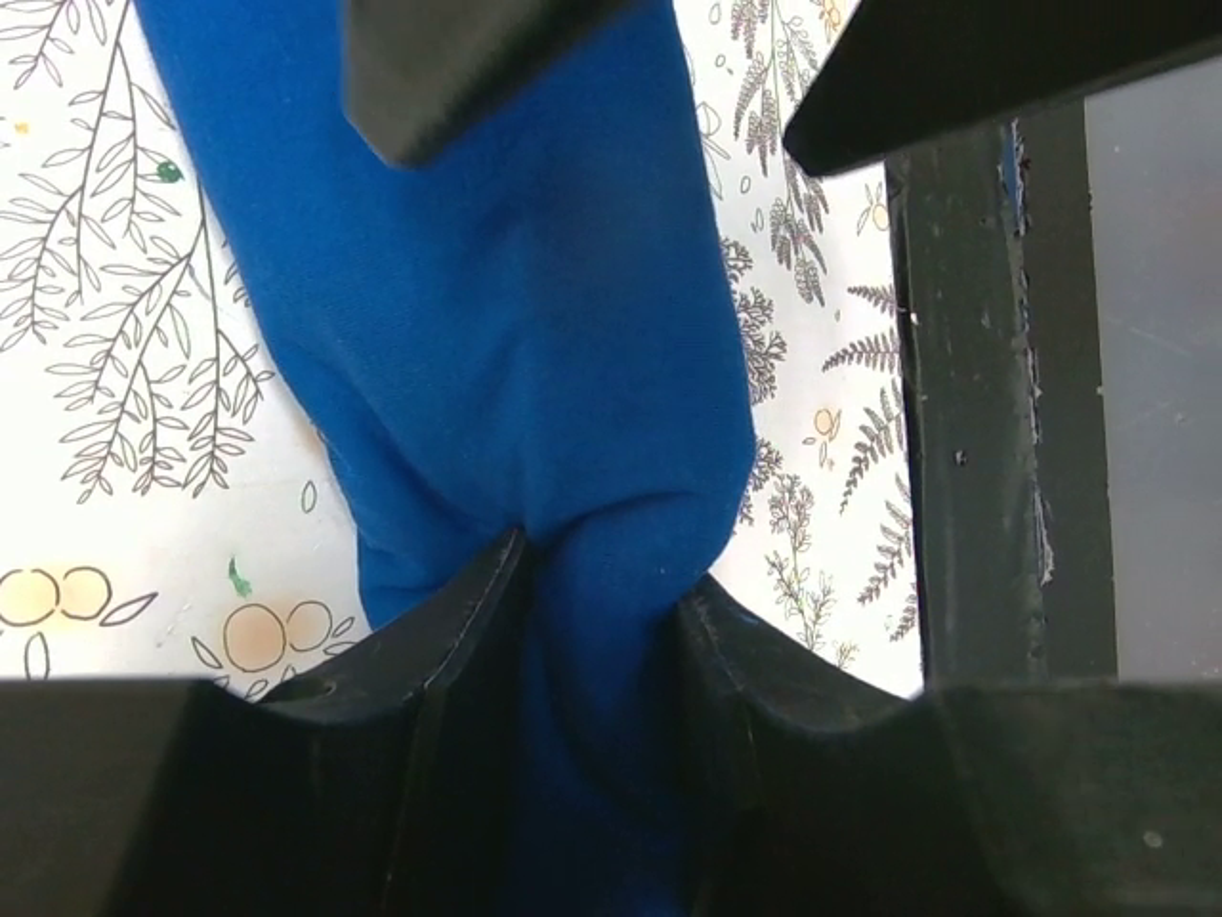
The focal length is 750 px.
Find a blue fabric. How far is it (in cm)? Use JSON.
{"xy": [499, 325], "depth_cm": 11.5}
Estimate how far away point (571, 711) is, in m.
0.12
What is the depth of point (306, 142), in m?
0.12
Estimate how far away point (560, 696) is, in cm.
12.0
